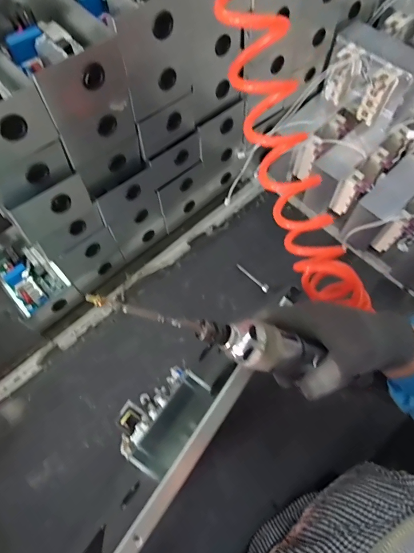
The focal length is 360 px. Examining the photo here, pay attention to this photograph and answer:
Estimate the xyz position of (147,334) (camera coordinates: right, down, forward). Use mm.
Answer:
(-113, 110, 684)

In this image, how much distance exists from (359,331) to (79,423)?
49.5 cm

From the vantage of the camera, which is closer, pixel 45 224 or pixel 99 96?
pixel 99 96

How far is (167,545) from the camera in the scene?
52.3 cm

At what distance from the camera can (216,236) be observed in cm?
76.6

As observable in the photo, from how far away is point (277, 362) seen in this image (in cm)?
31.9

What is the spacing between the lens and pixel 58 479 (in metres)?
0.576

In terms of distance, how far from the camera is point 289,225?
0.389 metres

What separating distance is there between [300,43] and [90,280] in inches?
22.55

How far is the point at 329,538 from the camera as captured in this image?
0.968ft

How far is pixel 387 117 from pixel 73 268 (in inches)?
27.61

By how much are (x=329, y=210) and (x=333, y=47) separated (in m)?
0.313

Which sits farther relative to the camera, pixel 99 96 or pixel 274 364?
pixel 99 96

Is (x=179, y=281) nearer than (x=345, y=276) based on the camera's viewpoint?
No

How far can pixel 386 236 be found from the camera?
2.288 ft

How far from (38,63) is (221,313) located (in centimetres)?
48.1

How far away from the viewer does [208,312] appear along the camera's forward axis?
70.3 cm

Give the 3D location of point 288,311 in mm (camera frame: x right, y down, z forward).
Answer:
(78, 34, 347)

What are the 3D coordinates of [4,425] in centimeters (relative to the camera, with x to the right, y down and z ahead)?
(-20.2, 14.9, 36.2)

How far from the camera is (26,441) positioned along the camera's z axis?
0.600 metres

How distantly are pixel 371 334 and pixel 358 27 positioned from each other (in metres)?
0.639

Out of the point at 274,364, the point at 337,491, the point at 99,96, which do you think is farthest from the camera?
the point at 99,96

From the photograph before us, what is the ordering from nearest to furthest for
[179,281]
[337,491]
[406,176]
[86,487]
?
[337,491] → [86,487] → [179,281] → [406,176]
